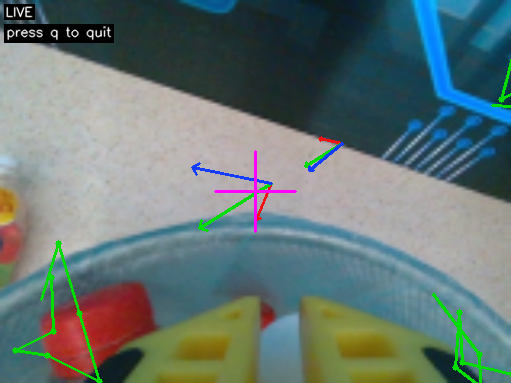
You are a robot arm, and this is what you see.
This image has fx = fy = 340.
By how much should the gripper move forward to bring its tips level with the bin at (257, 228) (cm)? 3.1
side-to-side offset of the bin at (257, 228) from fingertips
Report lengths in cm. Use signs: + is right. -0.8
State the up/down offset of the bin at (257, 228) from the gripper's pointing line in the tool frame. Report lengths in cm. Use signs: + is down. -0.8
